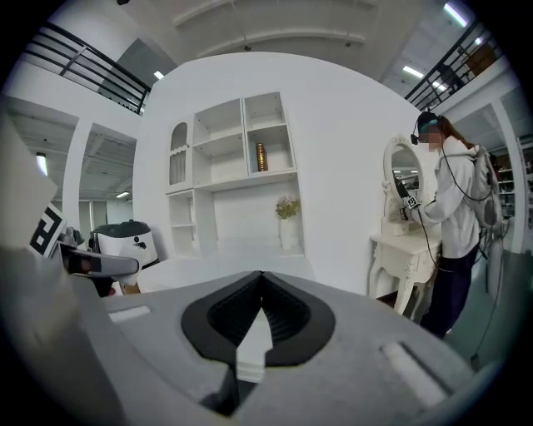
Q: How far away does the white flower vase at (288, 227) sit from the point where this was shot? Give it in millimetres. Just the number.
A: 840
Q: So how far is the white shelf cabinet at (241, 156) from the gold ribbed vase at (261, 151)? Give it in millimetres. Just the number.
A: 254
